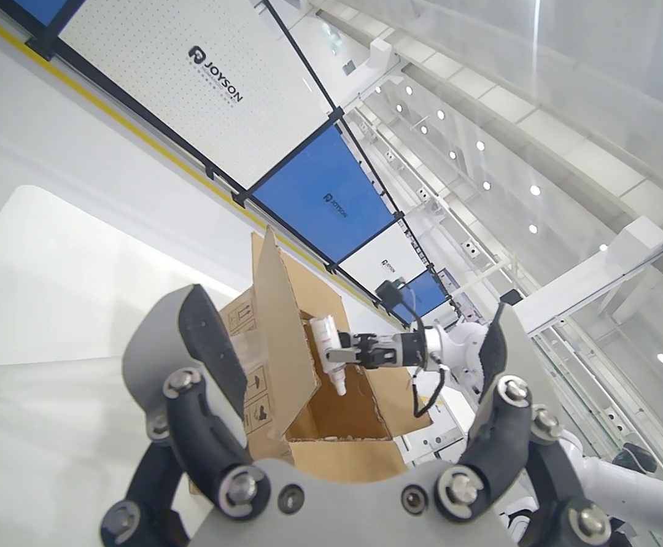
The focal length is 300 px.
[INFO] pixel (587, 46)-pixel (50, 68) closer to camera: pixel (50, 68)
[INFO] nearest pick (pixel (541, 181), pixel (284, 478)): pixel (284, 478)
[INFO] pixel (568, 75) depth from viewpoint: 14 ft
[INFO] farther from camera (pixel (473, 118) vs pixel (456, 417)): pixel (473, 118)
